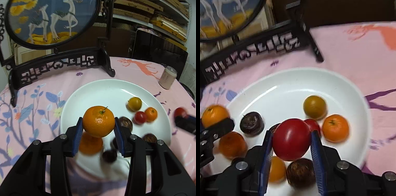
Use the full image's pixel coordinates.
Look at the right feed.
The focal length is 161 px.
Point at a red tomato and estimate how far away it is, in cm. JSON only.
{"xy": [292, 139], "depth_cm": 10.7}
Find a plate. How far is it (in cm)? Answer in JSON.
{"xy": [347, 86], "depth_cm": 24.3}
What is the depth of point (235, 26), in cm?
36.1
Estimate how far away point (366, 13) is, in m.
0.835
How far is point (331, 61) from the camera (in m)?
0.352
